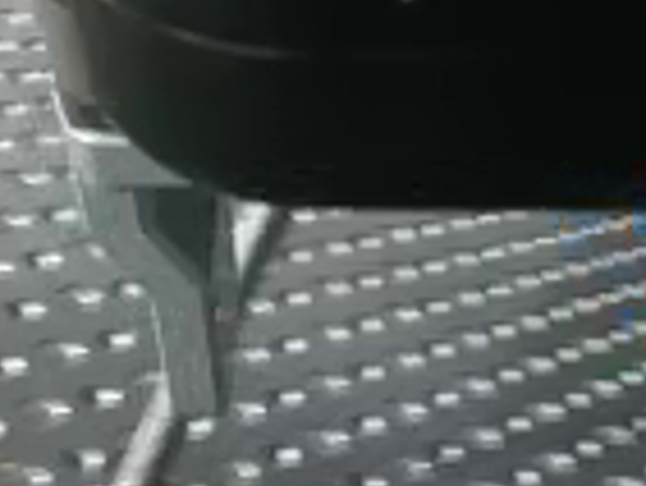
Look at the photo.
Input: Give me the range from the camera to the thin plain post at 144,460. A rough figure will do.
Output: 25 centimeters.
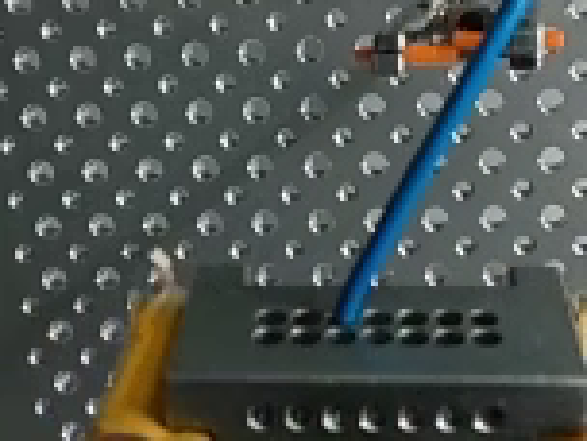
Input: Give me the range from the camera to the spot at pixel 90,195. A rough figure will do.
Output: 42 centimeters.
